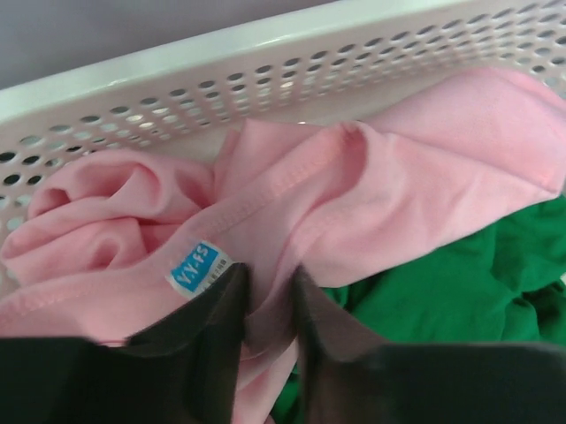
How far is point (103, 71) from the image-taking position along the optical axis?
0.111m

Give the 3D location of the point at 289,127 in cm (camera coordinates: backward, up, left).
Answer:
(-15.8, 4.0, 0.0)

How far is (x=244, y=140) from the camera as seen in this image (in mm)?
156

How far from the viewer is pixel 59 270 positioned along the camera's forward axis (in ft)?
0.473

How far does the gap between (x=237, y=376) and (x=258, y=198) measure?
6.6 cm

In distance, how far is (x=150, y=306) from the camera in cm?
13.8

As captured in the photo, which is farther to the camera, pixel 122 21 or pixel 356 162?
pixel 122 21

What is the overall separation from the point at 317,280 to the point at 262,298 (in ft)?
0.074

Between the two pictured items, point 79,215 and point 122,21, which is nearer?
point 79,215

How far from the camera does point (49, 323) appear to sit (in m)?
0.136

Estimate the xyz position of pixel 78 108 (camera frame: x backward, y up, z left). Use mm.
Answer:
(-119, 37, 73)

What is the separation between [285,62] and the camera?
0.133m

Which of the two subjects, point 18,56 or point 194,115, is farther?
point 18,56

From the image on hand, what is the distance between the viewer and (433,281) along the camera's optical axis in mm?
149

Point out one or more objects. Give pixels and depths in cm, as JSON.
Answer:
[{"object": "bright green t-shirt", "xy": [441, 291], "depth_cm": 14.8}, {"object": "light pink t-shirt", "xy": [398, 167], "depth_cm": 13.9}, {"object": "white perforated basket", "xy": [177, 79], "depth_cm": 12.1}]

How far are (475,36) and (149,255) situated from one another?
0.175 meters

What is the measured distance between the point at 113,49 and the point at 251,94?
9.2 cm

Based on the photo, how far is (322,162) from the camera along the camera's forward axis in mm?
142
